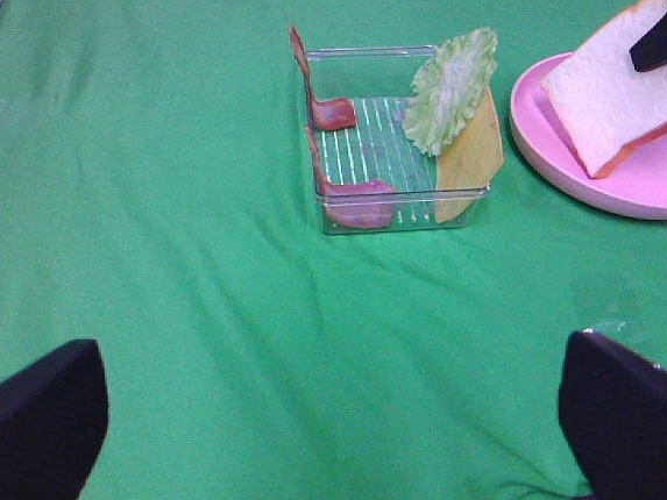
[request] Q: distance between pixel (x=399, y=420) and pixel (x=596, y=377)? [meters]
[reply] About 0.275 meters, straight-line.
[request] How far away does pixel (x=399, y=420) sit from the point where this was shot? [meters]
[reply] Maybe 0.371 meters.
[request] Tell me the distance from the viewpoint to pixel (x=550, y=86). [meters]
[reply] I'd say 0.522 meters.
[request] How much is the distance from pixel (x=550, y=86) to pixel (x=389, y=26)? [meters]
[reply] Around 0.210 meters.
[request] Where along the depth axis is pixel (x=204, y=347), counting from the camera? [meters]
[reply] The camera is 0.396 meters from pixel (x=204, y=347).
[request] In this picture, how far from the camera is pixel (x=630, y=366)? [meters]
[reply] Somewhere near 0.102 meters.
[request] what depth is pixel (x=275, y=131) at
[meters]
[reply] Looks like 0.530 meters.
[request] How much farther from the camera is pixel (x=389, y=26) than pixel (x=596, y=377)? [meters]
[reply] It's 0.536 meters deeper.
